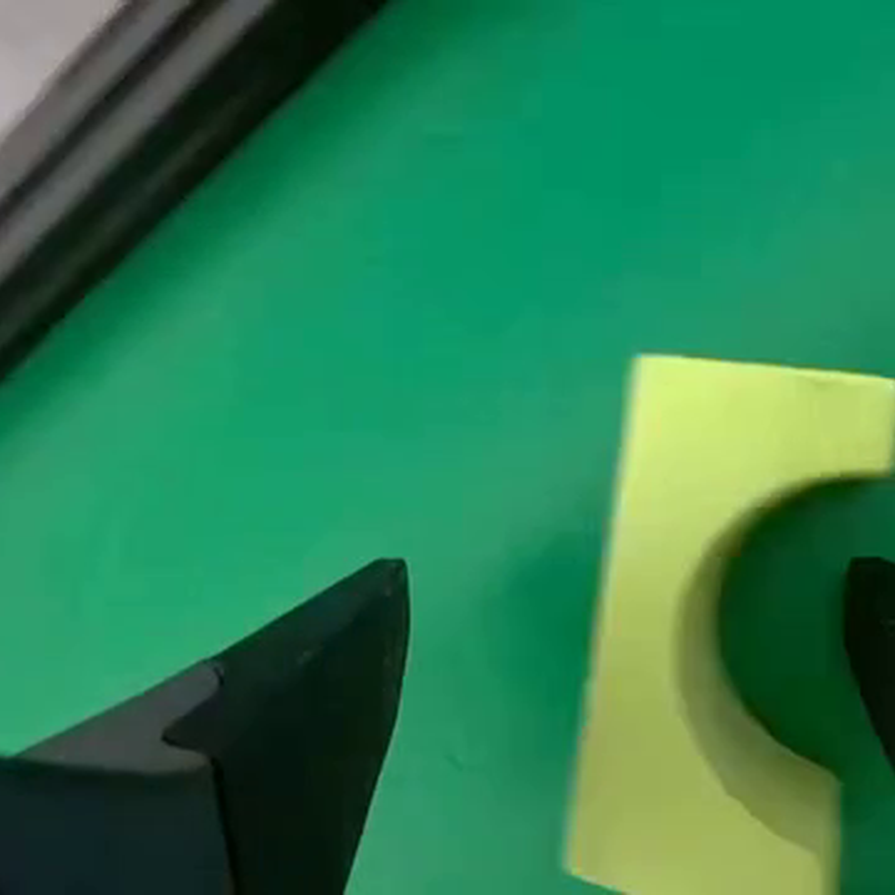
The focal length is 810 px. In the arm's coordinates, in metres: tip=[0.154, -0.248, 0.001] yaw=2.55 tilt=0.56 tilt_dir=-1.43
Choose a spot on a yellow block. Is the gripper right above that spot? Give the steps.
Yellow block: at (652, 622)
Where the gripper would land: (630, 586)
Gap right in the image ≈ 0.009 m
Gap up in the image ≈ -0.001 m
Image right, in the arm's axes = (cos(yaw), sin(yaw)) = (cos(2.55), sin(2.55)) = (-0.830, 0.558)
Image up, in the arm's axes = (-sin(yaw), cos(yaw)) = (-0.558, -0.830)
Move = gap right × image right + gap up × image up = 0.009 × (-0.830, 0.558) + (-0.001) × (-0.558, -0.830) = (-0.007, 0.006) m
Target = tip + move = (0.154, -0.248) + (-0.007, 0.006) = (0.147, -0.242) m
Length of the move = √((-0.007)² + 0.006²) = 0.009 m
Lined up (within 0.02 m)? 0.009 < 0.02, so yes
